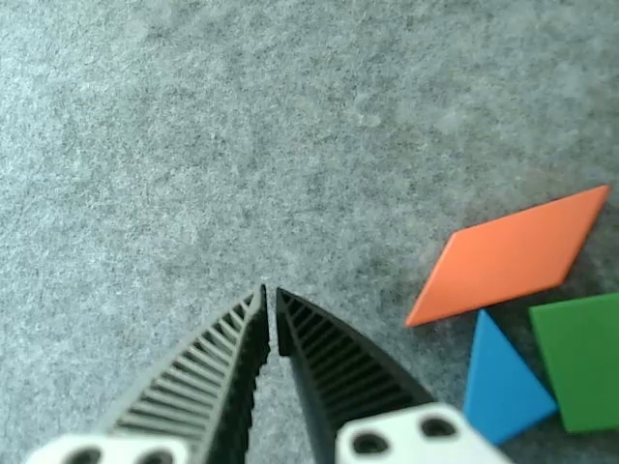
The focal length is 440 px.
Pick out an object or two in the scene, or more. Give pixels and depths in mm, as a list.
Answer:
- small blue triangle (503, 382): 124 mm
- orange parallelogram (513, 253): 132 mm
- green square (580, 359): 123 mm

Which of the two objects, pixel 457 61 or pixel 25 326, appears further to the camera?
pixel 25 326

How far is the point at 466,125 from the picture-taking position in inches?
6.32

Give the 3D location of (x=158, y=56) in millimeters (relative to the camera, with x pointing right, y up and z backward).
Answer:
(-74, 89, -215)

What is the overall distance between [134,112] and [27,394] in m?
0.139

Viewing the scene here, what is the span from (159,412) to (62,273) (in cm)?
15.2

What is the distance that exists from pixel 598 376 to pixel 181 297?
14.7cm

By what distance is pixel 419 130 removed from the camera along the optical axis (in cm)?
16.5

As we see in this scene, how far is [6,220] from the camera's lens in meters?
0.227

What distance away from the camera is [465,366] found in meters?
0.143

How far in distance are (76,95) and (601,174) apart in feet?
0.785

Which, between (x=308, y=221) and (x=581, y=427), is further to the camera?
(x=308, y=221)

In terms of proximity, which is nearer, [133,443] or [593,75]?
[133,443]

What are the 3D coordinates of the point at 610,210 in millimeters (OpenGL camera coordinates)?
(99, 9, -143)

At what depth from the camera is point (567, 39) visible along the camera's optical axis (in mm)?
157

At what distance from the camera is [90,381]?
186mm

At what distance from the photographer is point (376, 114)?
0.172 meters

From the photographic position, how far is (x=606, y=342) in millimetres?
123
